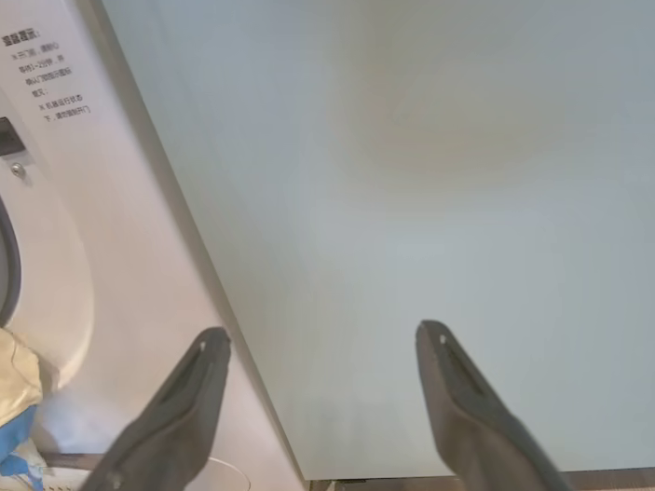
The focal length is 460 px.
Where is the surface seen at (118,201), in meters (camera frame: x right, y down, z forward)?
(-0.133, -0.027, 0.291)

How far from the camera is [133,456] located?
2.64 inches

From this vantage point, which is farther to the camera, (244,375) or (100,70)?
(244,375)

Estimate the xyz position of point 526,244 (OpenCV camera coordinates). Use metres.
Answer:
(0.128, 0.000, 0.290)

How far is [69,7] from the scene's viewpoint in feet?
0.748

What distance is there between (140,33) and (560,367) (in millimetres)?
367

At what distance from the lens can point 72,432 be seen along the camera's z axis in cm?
45.7

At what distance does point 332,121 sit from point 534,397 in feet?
0.952

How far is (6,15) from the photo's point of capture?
0.756 feet

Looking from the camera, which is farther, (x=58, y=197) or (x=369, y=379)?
(x=369, y=379)

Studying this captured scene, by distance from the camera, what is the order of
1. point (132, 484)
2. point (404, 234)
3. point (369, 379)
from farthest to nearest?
1. point (369, 379)
2. point (404, 234)
3. point (132, 484)

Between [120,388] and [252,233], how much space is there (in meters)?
0.227

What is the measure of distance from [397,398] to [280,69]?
0.282 metres

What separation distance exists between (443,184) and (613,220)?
10.9cm

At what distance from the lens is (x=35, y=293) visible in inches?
14.58

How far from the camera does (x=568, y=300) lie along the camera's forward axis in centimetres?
31.4

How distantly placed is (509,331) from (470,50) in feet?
0.663

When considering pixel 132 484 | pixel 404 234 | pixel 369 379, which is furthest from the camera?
pixel 369 379

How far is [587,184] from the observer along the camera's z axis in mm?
265

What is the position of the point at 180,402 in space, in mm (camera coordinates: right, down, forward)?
(-26, 28, 79)

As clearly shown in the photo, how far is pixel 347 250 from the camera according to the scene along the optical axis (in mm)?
300

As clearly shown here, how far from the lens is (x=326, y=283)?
31.7 centimetres

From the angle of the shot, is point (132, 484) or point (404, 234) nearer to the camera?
point (132, 484)
